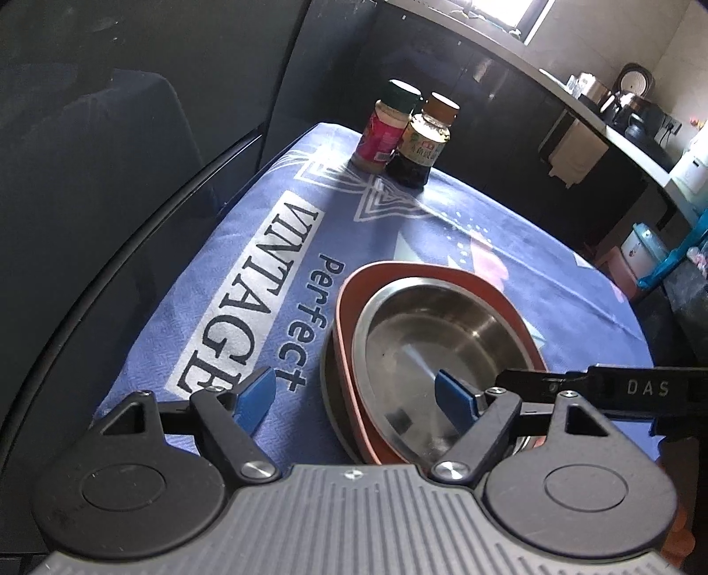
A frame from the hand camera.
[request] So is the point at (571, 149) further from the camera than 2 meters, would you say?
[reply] No.
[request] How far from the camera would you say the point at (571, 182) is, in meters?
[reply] Approximately 1.110 meters.
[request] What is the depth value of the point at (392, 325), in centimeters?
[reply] Approximately 18.3 centimeters.
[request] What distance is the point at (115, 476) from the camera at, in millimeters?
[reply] 48 millimeters or so.
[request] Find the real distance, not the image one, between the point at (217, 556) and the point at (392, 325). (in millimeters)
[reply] It's about 154 millimeters.
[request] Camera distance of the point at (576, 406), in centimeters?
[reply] Maybe 7.6 centimeters.
